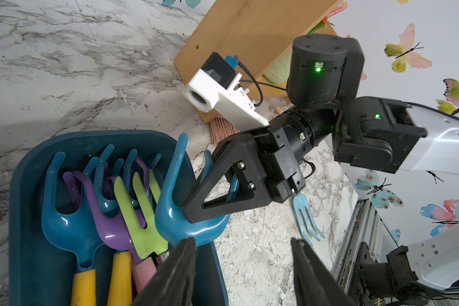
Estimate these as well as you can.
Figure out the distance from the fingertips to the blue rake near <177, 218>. About 92 mm.
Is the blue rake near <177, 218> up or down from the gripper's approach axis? In the gripper's own frame, pointing straight at the blue rake near <177, 218> requires the gripper to move down.
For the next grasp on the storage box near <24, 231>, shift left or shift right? Going by the photo, left.
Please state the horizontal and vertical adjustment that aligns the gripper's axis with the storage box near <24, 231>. The gripper should go 180 mm left and 58 mm down.
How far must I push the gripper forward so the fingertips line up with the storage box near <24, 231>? The storage box near <24, 231> is 56 mm ahead.
